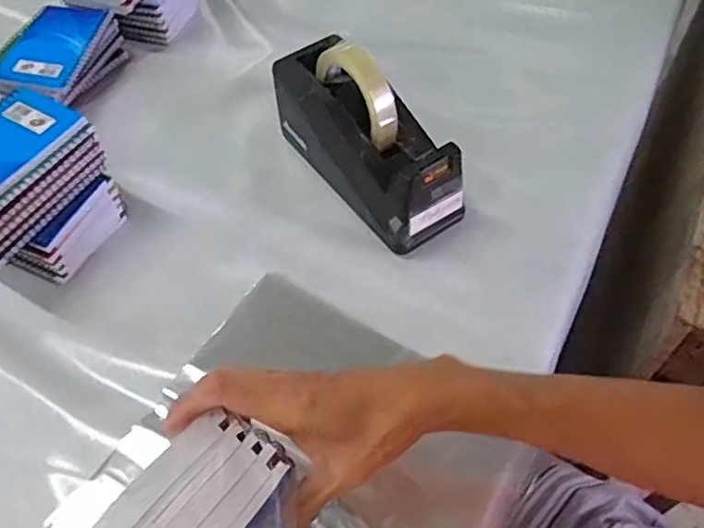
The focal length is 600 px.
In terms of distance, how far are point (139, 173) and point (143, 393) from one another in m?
0.242

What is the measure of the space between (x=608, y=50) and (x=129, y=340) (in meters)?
0.597

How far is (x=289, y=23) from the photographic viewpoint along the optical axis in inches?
29.33

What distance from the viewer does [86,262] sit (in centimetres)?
53.5

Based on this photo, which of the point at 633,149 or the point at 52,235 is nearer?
the point at 52,235

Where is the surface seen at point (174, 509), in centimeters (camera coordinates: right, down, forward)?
(-8.7, 12.0, 28.9)

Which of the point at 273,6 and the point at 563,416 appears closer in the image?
the point at 563,416

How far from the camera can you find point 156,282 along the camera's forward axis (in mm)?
525

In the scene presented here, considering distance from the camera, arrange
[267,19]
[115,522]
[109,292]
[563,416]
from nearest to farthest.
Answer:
[115,522]
[563,416]
[109,292]
[267,19]

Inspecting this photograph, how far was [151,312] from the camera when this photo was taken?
508mm

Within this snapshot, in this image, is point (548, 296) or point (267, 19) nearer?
point (548, 296)

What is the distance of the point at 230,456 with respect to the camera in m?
0.304

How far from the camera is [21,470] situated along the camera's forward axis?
0.420 m

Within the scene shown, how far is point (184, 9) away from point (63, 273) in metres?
0.393

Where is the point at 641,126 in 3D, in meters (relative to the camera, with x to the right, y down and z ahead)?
(0.321, -0.153, 0.678)

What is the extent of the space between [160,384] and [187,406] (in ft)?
0.570

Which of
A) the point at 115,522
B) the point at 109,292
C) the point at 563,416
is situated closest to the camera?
the point at 115,522

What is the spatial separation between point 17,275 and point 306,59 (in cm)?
33.0

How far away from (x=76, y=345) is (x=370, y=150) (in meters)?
0.295

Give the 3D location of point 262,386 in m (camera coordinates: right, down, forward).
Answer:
(-0.046, 0.063, 0.307)

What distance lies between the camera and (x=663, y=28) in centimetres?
72.4

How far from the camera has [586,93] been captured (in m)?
0.683

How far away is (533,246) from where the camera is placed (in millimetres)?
554
